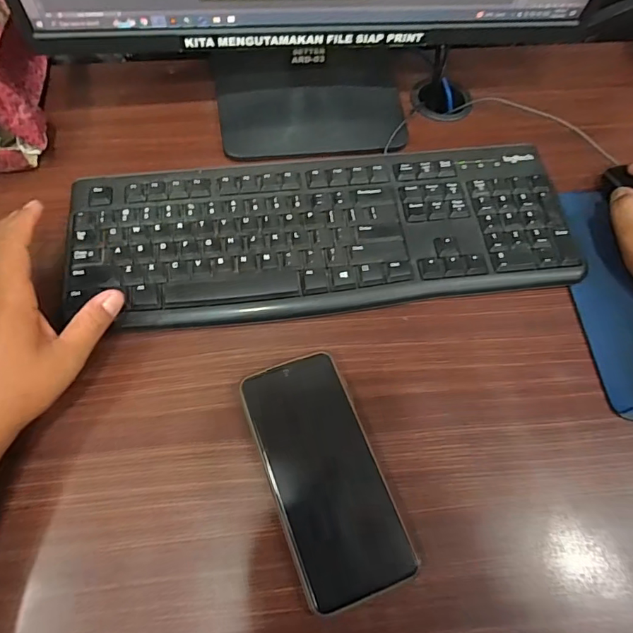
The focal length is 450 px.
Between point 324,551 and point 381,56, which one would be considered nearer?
point 324,551

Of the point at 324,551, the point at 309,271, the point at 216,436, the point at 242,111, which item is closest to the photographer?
the point at 324,551

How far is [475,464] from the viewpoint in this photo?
1.127ft

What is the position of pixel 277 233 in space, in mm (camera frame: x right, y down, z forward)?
(-34, -72, 383)

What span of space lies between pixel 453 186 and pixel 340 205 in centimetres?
10.9

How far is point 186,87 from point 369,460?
1.388 ft

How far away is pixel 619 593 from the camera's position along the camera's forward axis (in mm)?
324

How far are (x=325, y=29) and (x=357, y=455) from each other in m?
0.360

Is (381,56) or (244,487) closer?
(244,487)

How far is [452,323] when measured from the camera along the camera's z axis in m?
0.385

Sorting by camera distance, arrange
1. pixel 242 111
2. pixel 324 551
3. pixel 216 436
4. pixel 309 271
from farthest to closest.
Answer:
pixel 242 111
pixel 309 271
pixel 216 436
pixel 324 551

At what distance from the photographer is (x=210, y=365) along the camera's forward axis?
0.351 meters

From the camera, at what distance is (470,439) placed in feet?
1.144

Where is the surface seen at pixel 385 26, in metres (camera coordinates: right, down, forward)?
(0.060, -0.258, 0.395)

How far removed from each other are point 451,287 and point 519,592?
0.225 m

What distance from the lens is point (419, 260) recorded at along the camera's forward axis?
1.264ft

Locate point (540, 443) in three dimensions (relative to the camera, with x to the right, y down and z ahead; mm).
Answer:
(168, 96, 353)

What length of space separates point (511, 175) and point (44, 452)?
0.460m

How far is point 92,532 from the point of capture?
1.003ft

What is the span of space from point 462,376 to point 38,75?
511 mm

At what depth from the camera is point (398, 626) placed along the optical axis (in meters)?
0.300

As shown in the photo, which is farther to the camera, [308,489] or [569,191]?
[569,191]

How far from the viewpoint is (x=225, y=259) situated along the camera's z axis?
14.57 inches
